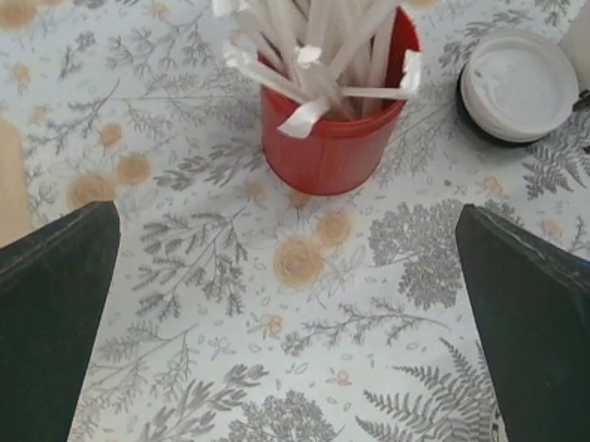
Suppose a gust pushed the white lid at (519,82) leftward in the camera's view. Would that bring it nearer to the red cup side to side?
yes
Pushing the red cup away from the white lid: left or right, camera view?
left
